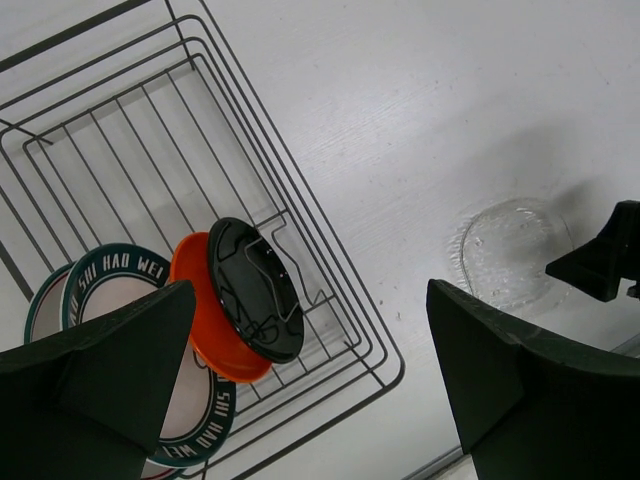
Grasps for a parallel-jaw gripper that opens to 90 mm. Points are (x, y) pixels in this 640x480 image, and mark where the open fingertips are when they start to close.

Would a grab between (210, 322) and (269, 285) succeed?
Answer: Yes

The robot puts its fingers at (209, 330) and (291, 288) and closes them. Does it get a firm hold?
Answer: Yes

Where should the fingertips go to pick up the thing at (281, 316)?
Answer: [[215, 319], [296, 282]]

